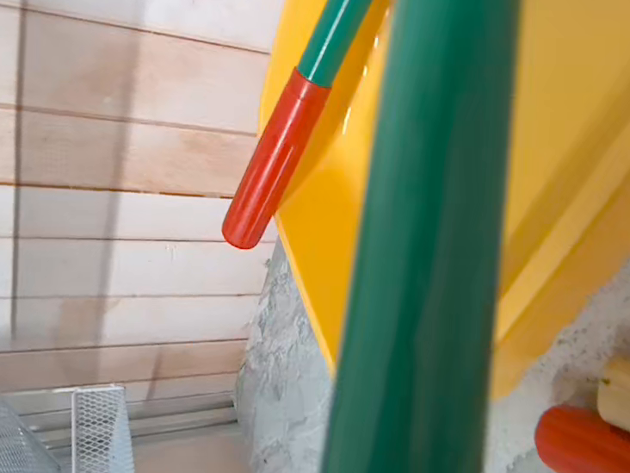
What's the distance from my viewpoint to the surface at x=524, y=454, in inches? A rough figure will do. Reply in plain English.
The distance between the lens and the surface at x=524, y=454 is 11 in.
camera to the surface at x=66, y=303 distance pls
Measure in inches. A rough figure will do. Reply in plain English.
From the viewpoint of this photo, the surface at x=66, y=303 is 22 in away.
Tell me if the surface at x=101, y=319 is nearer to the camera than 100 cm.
yes
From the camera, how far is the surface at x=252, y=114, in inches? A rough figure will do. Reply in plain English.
Relative to the camera, the surface at x=252, y=114 sits at a depth of 20 in.
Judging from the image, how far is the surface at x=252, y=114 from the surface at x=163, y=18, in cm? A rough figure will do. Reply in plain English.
In the real scene, the surface at x=252, y=114 and the surface at x=163, y=18 are separated by 10 cm, point to point.
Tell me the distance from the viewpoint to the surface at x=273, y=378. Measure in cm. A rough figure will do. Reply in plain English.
From the lens, the surface at x=273, y=378 is about 56 cm away.
